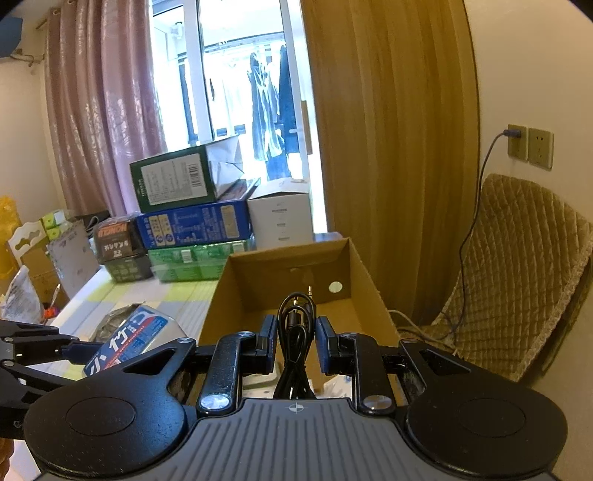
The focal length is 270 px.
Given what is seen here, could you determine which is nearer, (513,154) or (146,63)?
(513,154)

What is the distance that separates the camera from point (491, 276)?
1.974 feet

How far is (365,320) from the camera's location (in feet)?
1.37

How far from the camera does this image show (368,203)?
751 mm

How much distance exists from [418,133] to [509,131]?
10.30 inches

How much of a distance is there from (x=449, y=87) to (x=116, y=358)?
88.9 cm

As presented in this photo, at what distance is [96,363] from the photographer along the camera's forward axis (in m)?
0.15

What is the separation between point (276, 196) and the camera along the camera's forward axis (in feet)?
1.86

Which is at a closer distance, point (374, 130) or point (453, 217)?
point (374, 130)

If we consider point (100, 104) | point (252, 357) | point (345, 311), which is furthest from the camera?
point (100, 104)

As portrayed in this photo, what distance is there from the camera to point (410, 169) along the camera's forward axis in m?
0.70

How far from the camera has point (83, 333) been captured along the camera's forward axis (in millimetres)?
496

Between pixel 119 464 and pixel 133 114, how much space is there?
5.909 ft

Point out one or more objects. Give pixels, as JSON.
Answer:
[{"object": "blown-out window", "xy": [237, 85]}]

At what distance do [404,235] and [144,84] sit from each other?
1568mm

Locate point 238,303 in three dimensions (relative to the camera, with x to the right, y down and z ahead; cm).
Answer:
(-9.8, 8.4, 47.8)

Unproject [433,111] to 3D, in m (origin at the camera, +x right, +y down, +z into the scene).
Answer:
(0.381, -0.398, 0.623)

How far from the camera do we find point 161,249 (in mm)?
616
